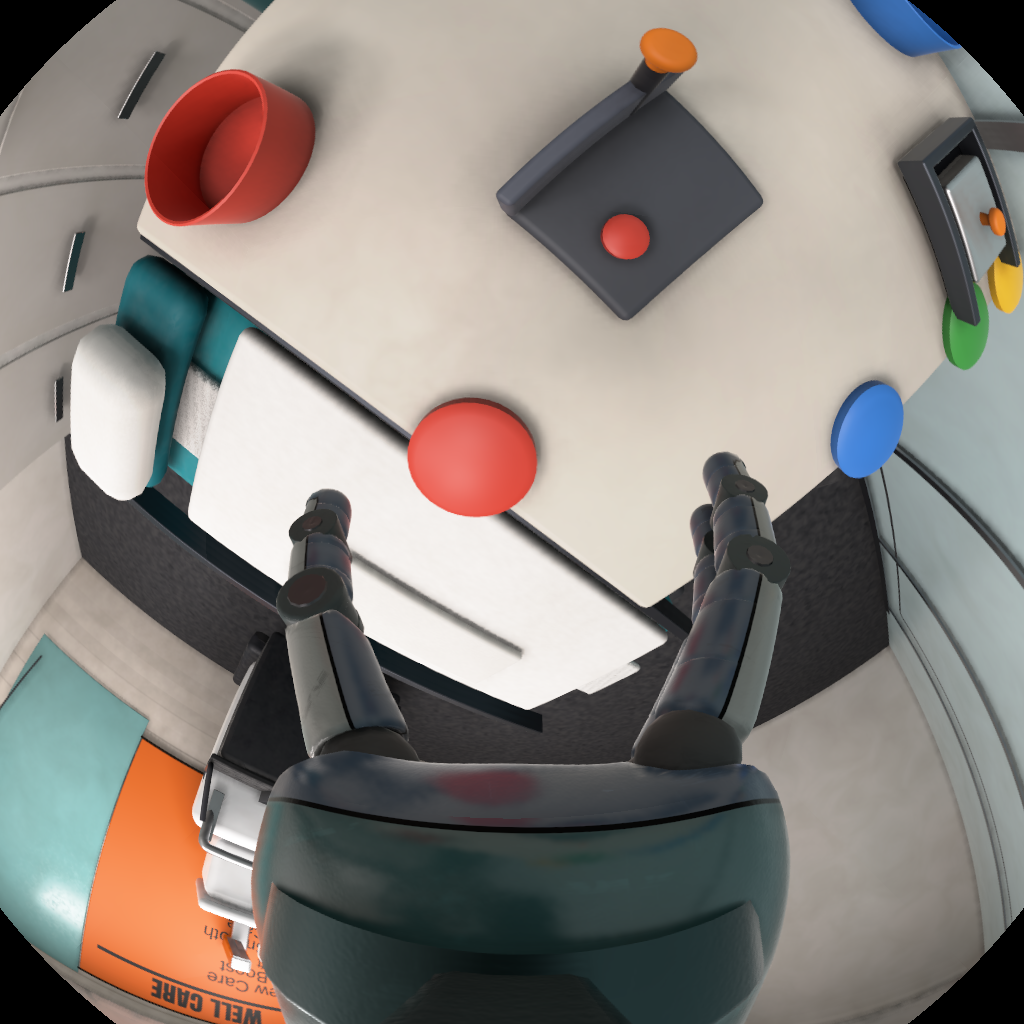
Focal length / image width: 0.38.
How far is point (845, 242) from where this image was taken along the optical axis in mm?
153

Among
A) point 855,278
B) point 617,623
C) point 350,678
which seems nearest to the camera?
point 350,678

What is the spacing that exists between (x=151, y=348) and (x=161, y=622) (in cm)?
271.8

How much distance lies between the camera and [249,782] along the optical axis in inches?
45.67

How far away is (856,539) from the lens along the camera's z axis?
1324 millimetres

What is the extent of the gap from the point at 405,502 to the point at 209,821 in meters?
1.83

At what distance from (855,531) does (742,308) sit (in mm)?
1811

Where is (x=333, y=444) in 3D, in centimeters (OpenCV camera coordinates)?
(-30.7, -11.6, 61.6)

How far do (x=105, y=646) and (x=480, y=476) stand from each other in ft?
10.76

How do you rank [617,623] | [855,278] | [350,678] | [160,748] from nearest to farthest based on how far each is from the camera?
[350,678]
[855,278]
[617,623]
[160,748]

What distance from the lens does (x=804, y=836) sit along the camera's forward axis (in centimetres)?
159.9

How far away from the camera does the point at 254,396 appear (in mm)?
559

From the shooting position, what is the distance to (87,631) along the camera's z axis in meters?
1.48

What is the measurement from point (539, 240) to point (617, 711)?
253.9 cm

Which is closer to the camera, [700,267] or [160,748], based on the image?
[700,267]

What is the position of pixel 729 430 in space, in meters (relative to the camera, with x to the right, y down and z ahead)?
(0.158, -0.059, 0.250)

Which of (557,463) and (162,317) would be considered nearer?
(557,463)

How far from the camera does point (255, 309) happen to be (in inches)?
8.01

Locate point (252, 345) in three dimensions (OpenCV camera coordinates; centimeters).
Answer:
(-43.0, -27.6, 50.6)

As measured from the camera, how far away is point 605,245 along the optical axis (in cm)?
16.9

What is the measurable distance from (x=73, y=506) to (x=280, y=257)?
2959mm

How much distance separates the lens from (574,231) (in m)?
0.17

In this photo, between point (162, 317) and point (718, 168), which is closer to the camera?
point (718, 168)
